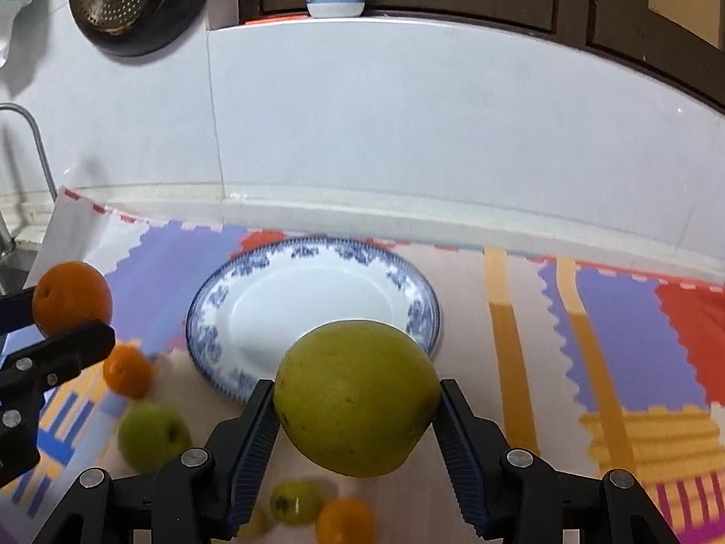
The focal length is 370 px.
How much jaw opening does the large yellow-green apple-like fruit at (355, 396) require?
4.5 cm.
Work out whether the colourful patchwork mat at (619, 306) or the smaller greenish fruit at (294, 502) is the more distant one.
The colourful patchwork mat.
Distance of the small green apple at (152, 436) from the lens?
17.4 cm.
